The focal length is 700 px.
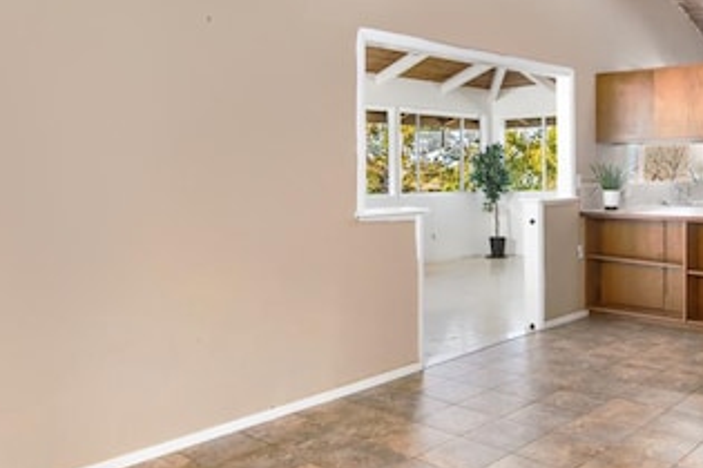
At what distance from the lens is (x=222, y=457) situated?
11.4 feet

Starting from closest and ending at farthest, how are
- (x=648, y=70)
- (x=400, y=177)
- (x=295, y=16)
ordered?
1. (x=295, y=16)
2. (x=648, y=70)
3. (x=400, y=177)

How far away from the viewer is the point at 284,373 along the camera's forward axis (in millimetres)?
3956

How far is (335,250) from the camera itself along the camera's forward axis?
4.13m

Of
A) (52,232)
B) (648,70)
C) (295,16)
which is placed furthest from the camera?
(648,70)

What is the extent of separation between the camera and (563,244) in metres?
5.79

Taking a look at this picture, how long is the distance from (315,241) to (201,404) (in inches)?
39.6

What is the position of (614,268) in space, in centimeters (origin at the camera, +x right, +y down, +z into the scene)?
(236, 31, 602)

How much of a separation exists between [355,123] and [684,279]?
10.4 feet

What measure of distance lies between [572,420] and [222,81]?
250 cm

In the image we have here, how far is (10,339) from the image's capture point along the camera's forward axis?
3.12 m

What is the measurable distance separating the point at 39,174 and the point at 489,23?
10.6 feet

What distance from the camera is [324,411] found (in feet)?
13.1

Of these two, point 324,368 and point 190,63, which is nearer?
point 190,63

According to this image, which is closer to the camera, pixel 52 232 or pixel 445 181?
pixel 52 232

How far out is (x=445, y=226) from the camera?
33.8 feet

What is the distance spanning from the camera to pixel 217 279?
3.67 m

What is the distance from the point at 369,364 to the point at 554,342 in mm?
1647

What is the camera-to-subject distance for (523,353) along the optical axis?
4940 millimetres

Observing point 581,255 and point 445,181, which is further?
point 445,181

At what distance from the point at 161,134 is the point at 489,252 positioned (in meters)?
7.95

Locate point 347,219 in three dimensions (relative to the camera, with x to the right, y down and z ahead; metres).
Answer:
(-0.01, -0.09, 4.17)

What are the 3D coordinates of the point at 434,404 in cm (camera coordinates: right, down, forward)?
(48, 95, 399)
